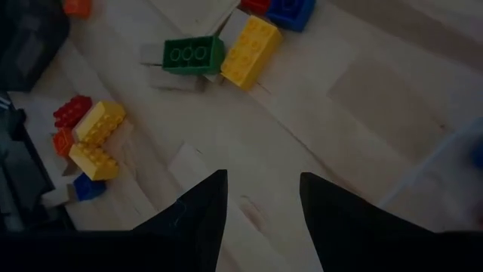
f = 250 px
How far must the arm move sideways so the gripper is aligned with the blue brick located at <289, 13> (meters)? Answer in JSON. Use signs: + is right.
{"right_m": 0.030}
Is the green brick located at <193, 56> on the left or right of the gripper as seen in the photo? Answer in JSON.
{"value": "left"}
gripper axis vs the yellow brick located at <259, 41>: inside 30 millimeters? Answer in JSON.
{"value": false}
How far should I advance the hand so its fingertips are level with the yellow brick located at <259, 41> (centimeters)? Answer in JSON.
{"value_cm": 15.3}
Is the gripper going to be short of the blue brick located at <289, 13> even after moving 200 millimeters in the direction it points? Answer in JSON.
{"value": false}
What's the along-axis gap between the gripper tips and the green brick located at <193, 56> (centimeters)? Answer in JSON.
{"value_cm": 16.3}
